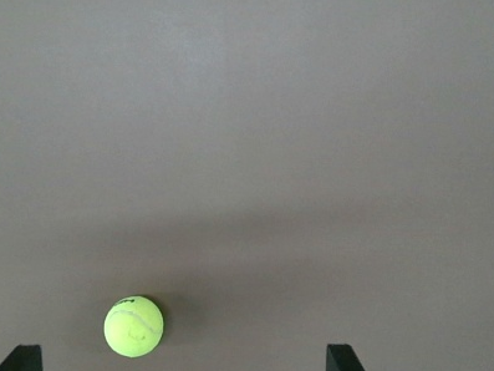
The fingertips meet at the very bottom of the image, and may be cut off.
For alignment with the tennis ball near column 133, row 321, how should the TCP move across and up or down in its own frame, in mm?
Left: 82 millimetres, down: 136 millimetres

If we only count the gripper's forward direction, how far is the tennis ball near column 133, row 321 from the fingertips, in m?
0.359 metres

